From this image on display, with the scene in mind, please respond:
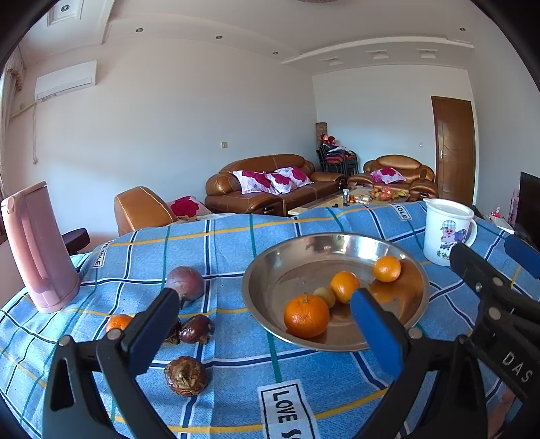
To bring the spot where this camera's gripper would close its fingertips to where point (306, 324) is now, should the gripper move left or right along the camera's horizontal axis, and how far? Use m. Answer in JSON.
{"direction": "right", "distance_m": 0.041}

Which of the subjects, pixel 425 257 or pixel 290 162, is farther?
pixel 290 162

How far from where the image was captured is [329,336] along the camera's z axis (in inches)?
7.36

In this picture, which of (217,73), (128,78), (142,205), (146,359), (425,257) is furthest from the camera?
(217,73)

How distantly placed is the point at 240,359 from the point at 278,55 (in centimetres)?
426.2

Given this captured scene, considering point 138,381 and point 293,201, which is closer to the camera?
point 138,381

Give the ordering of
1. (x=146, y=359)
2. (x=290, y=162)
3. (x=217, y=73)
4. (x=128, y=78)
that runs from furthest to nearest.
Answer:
(x=290, y=162) > (x=217, y=73) > (x=128, y=78) > (x=146, y=359)

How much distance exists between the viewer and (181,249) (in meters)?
0.34

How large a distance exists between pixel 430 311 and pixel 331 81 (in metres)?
4.92

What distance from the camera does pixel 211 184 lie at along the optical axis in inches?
100.36

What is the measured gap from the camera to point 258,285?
25.8cm

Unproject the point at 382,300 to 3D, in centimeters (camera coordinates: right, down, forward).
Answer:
(14.9, 8.8, 21.9)

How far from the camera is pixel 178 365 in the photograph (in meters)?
0.14

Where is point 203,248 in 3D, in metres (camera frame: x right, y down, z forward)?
(-0.102, 0.029, 0.338)

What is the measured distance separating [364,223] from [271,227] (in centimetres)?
17.4

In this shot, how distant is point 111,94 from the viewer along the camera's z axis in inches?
58.83

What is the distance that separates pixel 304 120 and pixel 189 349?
4430 millimetres

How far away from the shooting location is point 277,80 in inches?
122.32

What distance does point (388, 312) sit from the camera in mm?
78

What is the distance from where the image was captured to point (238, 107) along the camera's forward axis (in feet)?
8.96

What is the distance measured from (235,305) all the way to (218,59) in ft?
11.23

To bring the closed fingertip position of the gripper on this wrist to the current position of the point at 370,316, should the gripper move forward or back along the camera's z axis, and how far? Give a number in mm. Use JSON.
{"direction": "back", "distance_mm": 48}

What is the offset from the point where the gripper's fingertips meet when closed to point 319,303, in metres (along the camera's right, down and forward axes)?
(0.056, 0.038, 0.063)

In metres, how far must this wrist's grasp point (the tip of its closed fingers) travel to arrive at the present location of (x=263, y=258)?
0.16

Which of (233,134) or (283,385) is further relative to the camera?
(233,134)

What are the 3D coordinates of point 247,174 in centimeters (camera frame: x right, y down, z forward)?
(-19.9, -70.0, 248.9)

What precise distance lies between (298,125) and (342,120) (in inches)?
40.30
